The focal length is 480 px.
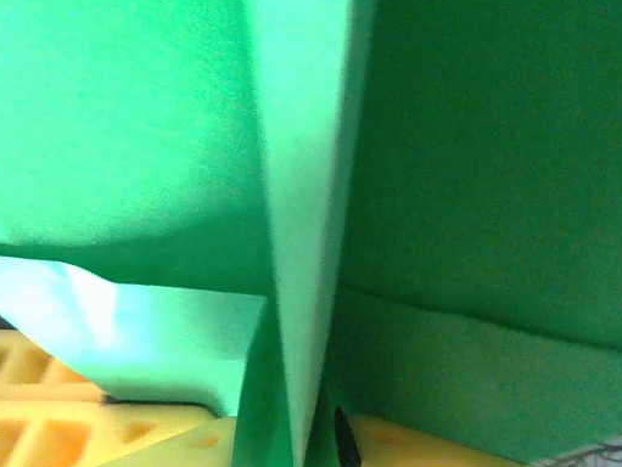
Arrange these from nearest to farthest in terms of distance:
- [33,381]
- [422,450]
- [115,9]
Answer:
[115,9] → [422,450] → [33,381]

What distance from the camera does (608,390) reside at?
6.4cm

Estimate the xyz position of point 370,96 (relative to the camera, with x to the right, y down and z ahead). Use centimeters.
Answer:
(0.8, -1.8, 6.3)

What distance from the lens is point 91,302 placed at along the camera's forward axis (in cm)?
7.5

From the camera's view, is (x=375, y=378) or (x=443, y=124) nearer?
(x=443, y=124)

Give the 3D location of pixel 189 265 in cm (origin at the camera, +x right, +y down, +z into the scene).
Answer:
(-1.9, 0.5, 7.2)

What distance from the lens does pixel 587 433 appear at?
0.07 metres

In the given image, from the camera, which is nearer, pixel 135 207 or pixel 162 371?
pixel 135 207

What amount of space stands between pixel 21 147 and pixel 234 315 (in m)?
0.04

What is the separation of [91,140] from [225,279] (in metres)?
0.03

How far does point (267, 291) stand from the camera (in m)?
0.07

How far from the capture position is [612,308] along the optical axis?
62 mm

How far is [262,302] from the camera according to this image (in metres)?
0.08

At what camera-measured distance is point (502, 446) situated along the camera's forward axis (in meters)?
0.08

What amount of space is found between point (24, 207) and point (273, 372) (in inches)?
1.85

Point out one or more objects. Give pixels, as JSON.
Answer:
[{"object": "paper", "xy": [298, 207]}]

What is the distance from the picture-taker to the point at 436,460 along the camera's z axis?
0.07 metres
